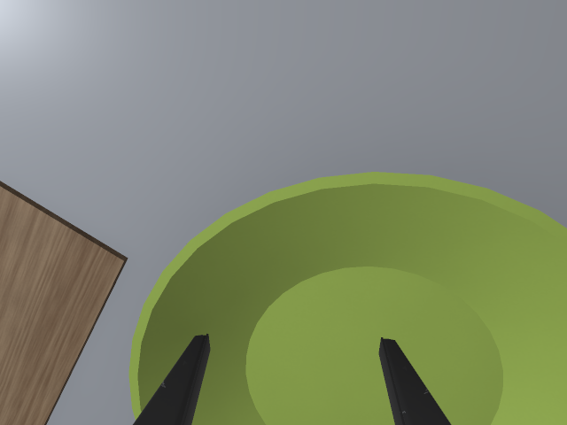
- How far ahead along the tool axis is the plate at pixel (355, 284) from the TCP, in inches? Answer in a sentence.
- In the pointing direction, the distance still to close between the jaws and the plate at pixel (355, 284) is 0.5 inches.
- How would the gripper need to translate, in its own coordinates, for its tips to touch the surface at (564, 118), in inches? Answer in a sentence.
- In the tool frame, the surface at (564, 118) is offset from the fingertips by 2.9 inches right, 2.6 inches up and 0.8 inches forward.
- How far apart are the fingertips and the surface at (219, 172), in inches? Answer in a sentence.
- Measured at the fingertips, my distance to the surface at (219, 172) is 2.3 inches.
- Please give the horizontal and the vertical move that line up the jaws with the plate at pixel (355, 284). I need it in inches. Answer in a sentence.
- The sideways and vertical offset from the gripper's axis to the plate at pixel (355, 284) is 0.8 inches right and 0.5 inches up.
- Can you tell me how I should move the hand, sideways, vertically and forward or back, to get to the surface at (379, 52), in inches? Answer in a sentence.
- Using the gripper's own axes, the move from the fingertips to the surface at (379, 52) is 0.9 inches right, 3.2 inches up and 1.1 inches forward.
